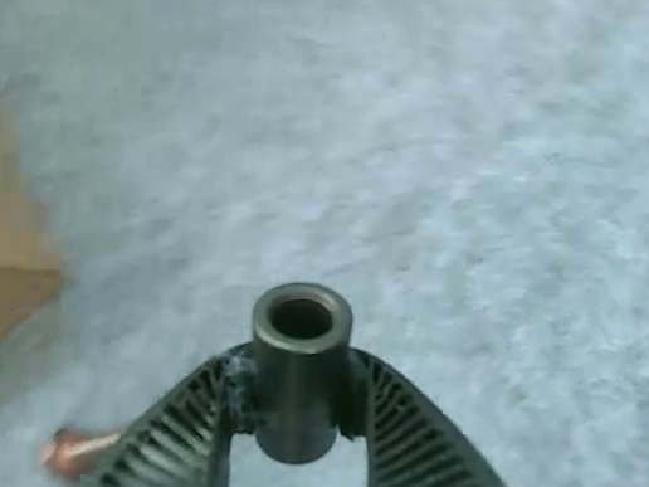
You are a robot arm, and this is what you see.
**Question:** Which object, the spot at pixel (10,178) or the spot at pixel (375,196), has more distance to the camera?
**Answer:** The spot at pixel (10,178).

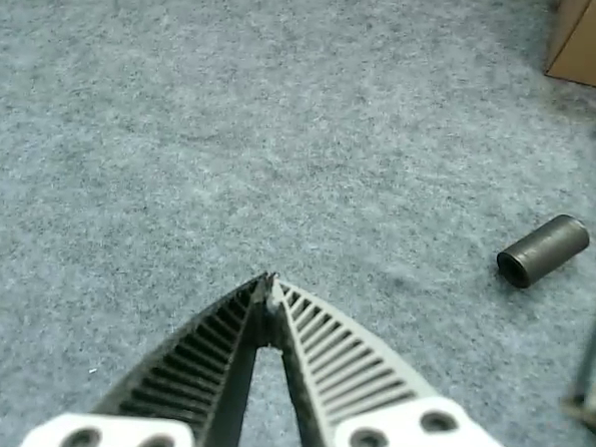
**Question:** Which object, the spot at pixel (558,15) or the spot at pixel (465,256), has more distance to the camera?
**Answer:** The spot at pixel (558,15).

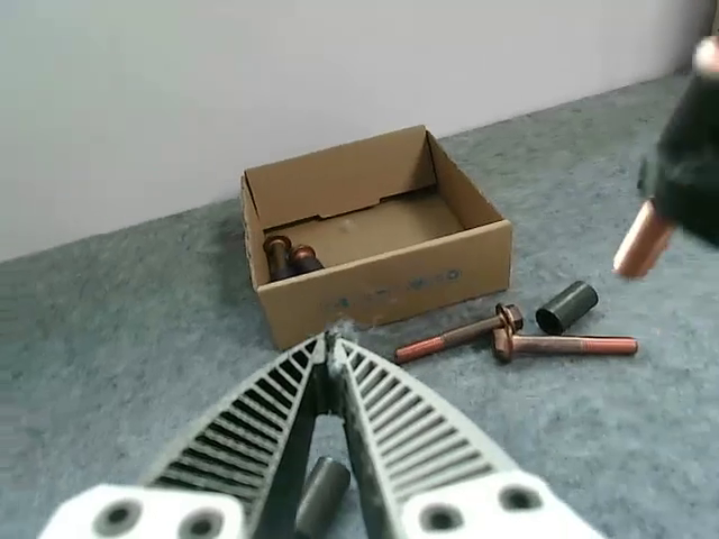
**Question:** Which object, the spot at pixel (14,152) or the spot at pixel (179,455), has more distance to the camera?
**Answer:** The spot at pixel (14,152).

